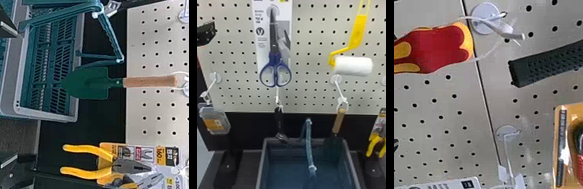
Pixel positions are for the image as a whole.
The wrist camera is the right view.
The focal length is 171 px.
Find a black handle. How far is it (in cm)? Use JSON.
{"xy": [573, 53], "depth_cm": 13.4}
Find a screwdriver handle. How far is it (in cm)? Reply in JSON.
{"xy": [440, 45], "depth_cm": 11.2}
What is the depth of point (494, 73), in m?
0.225
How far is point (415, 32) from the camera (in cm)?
11.1
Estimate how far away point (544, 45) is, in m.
0.211
